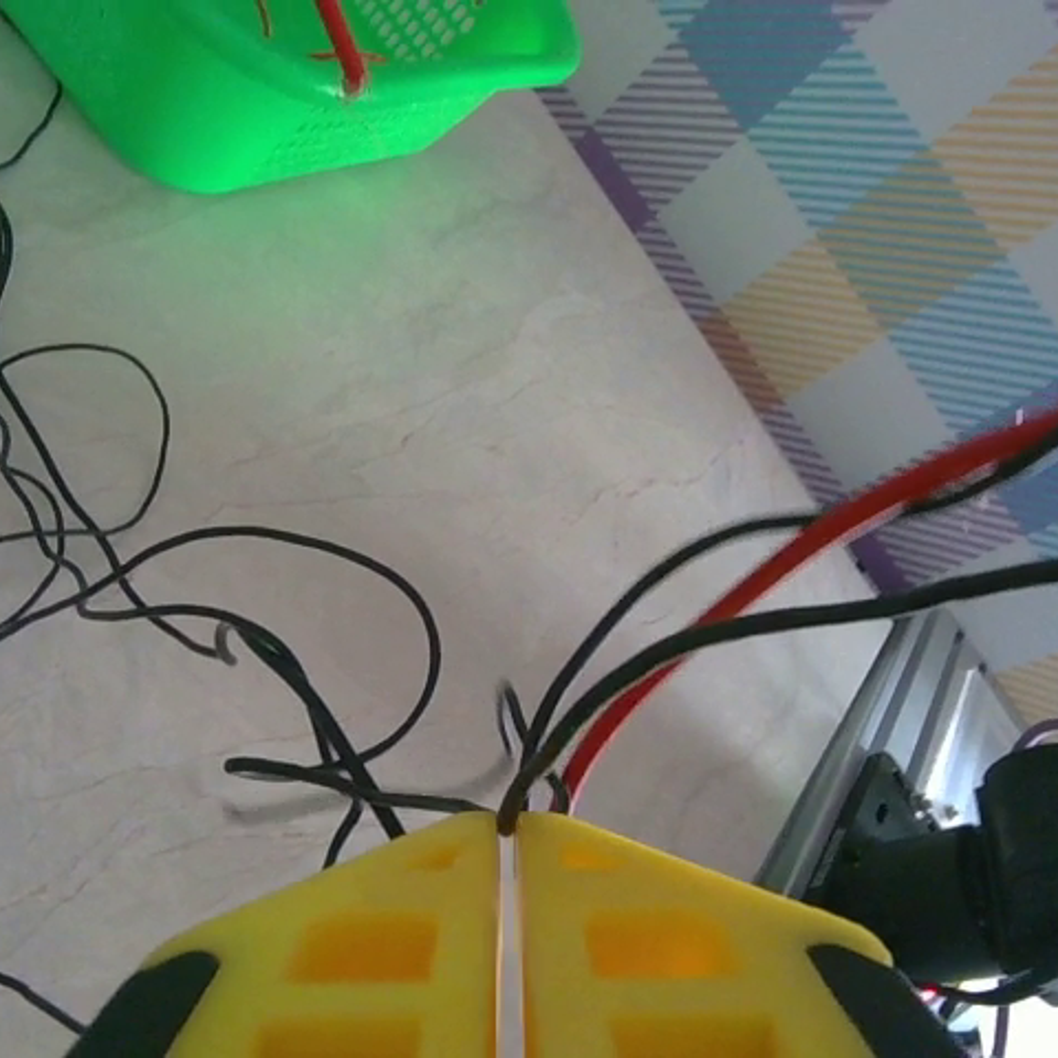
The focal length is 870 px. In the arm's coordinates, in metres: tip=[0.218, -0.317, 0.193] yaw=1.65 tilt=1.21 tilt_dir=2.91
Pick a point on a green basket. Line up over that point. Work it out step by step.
Green basket: at (212, 104)
Where the gripper would land: (46, 1031)
Error right in the picture ~ -0.045 m (measured in the arm's xy plane; from this camera angle, the point appears right of the landing spot)
Error up in the picture ~ 0.260 m
Picture right, in the arm's axes = (cos(yaw), sin(yaw)) = (cos(1.65), sin(1.65)) = (-0.079, 0.997)
Picture up, in the arm's axes = (-sin(yaw), cos(yaw)) = (-0.997, -0.079)
Move = error right * picture right + error up * picture up = -0.045 * (-0.079, 0.997) + 0.260 * (-0.997, -0.079) = (-0.256, -0.065) m
Target = tip + move = (0.218, -0.317) + (-0.256, -0.065) = (-0.038, -0.382) m
Length of the move = sqrt((-0.256)**2 + (-0.065)**2) = 0.264 m
Lined up to begin with (within 0.02 m)? 0.264 >= 0.02, so no
